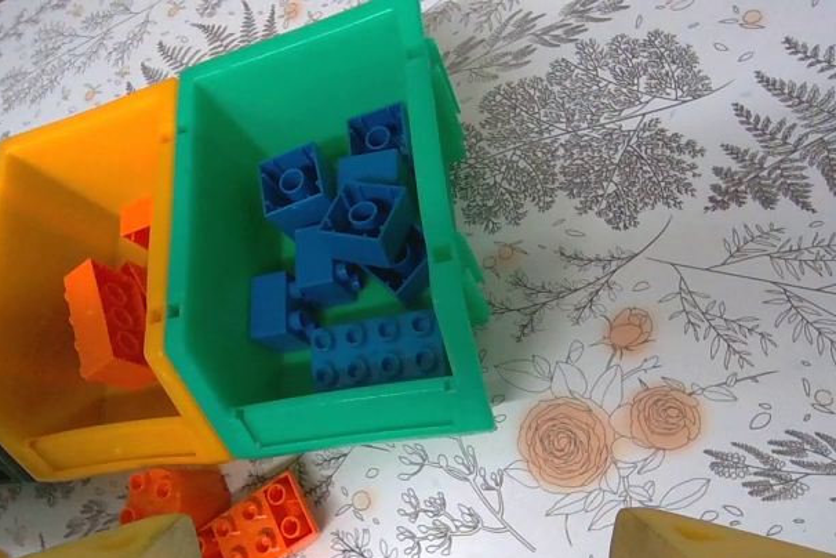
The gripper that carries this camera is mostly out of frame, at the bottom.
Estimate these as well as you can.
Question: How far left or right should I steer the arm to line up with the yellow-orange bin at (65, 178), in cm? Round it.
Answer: left 19 cm

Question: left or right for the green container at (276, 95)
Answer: left

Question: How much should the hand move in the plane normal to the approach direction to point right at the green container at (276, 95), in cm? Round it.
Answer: left 6 cm; up 6 cm

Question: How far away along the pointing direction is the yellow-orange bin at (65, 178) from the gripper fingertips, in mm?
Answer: 246 mm

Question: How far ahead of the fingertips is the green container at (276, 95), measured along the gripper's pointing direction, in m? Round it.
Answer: 0.22 m

